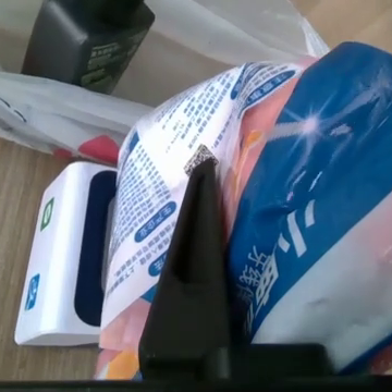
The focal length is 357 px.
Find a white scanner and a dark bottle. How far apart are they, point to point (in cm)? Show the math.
White scanner: at (61, 271), depth: about 16.6 cm
Dark bottle: at (90, 43), depth: about 19.3 cm
Gap across the image: about 11.8 cm
Depth gap = 19.3 - 16.6 = 2.7 cm
Distance = sqrt(gap across the image^2 + depth gap^2) = sqrt(11.8^2 + 2.7^2) = 12.1 cm
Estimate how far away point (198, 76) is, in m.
0.33
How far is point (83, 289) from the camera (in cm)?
16.8
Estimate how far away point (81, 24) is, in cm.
18.9
